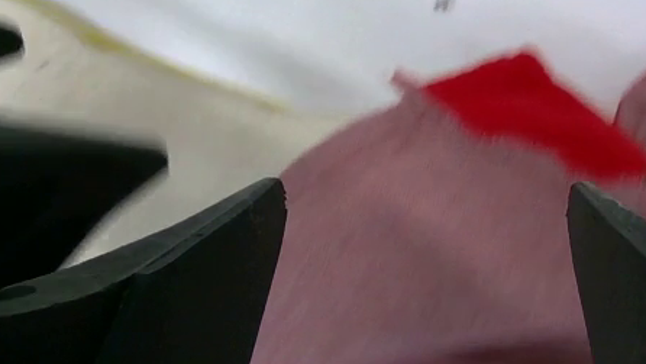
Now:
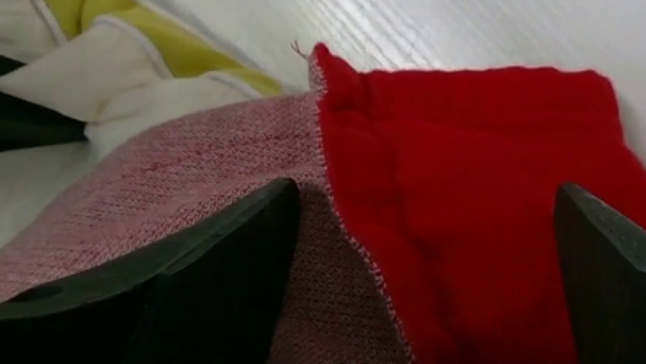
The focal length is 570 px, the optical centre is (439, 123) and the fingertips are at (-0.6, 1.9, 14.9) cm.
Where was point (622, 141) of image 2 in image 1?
[551, 82]
